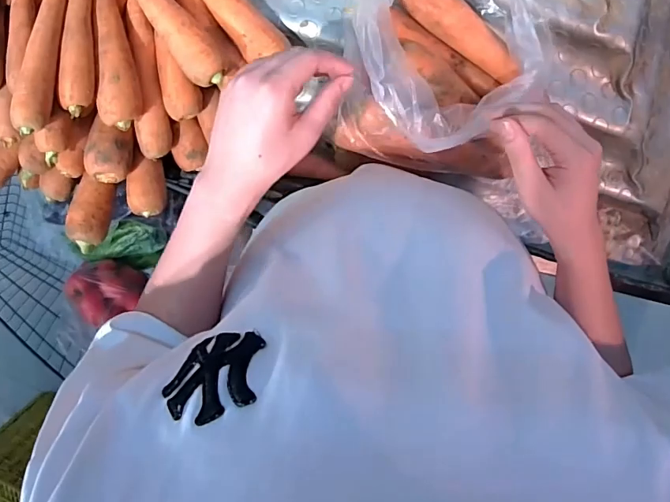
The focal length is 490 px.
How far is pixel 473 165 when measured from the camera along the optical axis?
1.692ft

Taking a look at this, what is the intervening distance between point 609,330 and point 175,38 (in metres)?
0.518

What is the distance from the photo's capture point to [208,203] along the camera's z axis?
0.363m

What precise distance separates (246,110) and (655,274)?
646 millimetres

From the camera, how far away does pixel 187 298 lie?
38.5cm

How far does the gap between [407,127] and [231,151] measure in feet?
0.455

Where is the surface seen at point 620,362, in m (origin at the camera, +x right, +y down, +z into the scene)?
(0.278, 0.116, 0.412)

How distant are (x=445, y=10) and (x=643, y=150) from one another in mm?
328

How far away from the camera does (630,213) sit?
0.608 m

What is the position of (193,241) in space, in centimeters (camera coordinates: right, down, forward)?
(-11.2, -0.6, 37.2)

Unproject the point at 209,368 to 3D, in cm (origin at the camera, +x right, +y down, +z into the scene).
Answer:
(-6.5, 6.1, 24.0)

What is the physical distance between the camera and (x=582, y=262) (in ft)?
1.183

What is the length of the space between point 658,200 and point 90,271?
3.681 feet

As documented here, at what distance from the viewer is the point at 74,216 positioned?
1.646 ft

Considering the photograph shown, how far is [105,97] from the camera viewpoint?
17.41 inches

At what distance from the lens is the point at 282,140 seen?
0.344 metres

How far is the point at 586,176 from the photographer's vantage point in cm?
32.5
